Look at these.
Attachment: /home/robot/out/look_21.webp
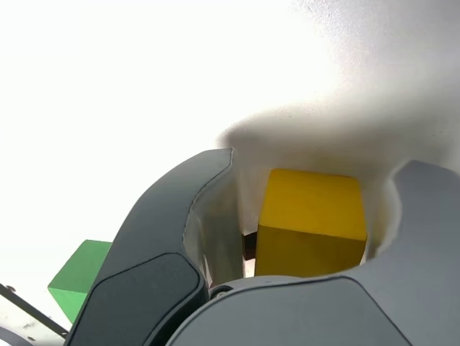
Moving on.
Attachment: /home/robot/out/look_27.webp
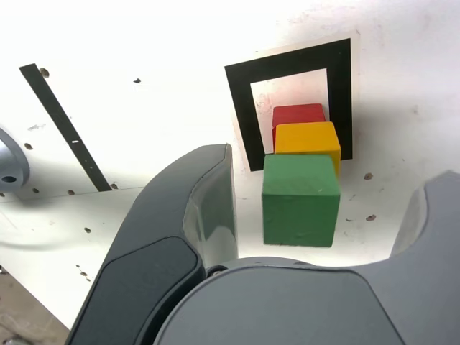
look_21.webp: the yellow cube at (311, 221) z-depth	5 inches
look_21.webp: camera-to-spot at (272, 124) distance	5 inches
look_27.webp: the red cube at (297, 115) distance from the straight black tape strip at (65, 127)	9 inches
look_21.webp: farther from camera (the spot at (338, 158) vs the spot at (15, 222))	The spot at (15, 222)
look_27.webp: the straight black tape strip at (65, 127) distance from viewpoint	11 inches
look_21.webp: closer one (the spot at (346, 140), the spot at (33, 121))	The spot at (346, 140)
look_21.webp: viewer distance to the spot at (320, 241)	4 inches
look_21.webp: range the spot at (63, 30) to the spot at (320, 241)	5 inches
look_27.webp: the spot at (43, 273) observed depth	19 inches
